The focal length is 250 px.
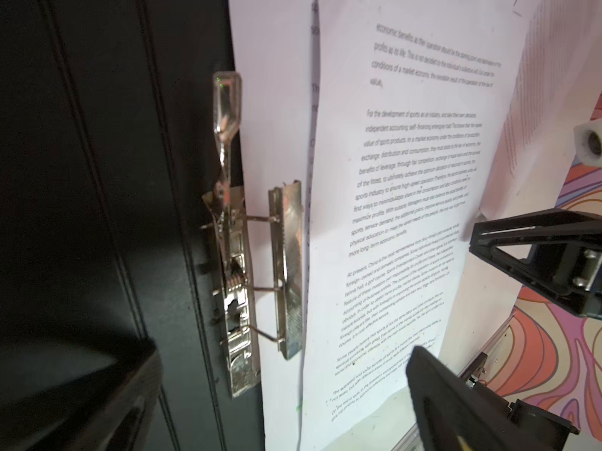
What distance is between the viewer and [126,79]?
0.06 meters

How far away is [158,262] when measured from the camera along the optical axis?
0.268 ft

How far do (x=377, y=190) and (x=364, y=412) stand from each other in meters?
0.19

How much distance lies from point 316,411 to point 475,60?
0.24m

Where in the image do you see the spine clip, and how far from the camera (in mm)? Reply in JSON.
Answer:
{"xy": [241, 273], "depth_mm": 98}

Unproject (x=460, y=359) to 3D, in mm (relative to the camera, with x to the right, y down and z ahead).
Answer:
(267, 212, 455)

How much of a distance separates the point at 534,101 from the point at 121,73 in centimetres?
37.1

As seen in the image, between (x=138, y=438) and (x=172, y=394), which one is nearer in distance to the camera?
(x=138, y=438)

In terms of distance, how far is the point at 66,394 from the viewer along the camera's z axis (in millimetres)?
75

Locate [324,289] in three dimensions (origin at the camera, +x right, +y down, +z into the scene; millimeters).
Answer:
(12, 33, 143)

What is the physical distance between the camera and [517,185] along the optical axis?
0.34m

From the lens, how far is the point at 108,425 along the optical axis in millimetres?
65

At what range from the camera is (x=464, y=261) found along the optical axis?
0.28m

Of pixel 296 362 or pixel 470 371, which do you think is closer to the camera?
pixel 296 362

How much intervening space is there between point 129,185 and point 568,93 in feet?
1.67

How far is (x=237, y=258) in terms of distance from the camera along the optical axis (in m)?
0.10

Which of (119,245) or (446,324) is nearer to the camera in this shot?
(119,245)

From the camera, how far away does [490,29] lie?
0.17 meters
